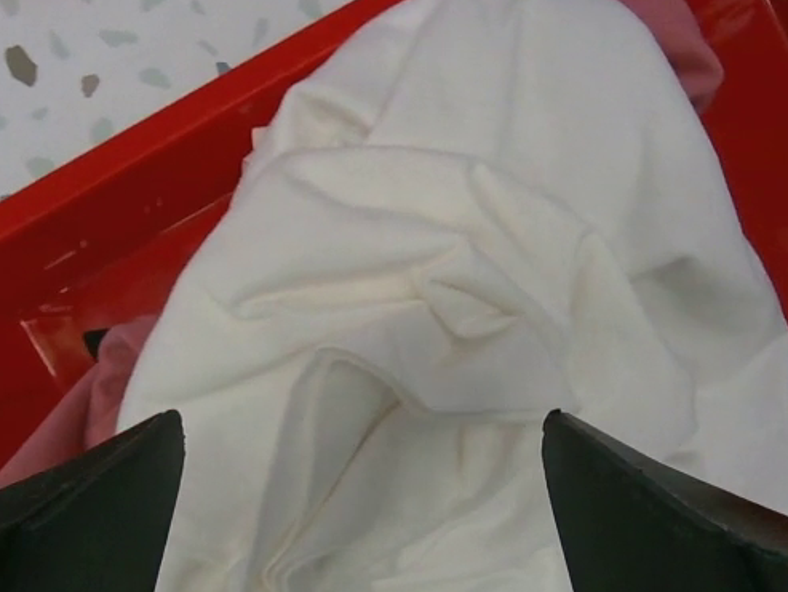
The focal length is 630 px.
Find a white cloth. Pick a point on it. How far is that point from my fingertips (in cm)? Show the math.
Where the fingertips would meet: pixel (361, 429), depth ≈ 14.9 cm
White cloth: pixel (477, 236), depth ≈ 19.4 cm
Forward = object depth − fingertip depth = 19.4 − 14.9 = 4.5 cm
Right of the fingertips ≈ 3.5 cm
Down from the fingertips ≈ -5.4 cm
Straight-line distance = √(forward² + right² + down²) = √(4.5² + 3.5² + (-5.4)²) = 7.9 cm
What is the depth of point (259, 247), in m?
0.19
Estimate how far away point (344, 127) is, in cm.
21.0
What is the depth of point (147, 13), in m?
0.30
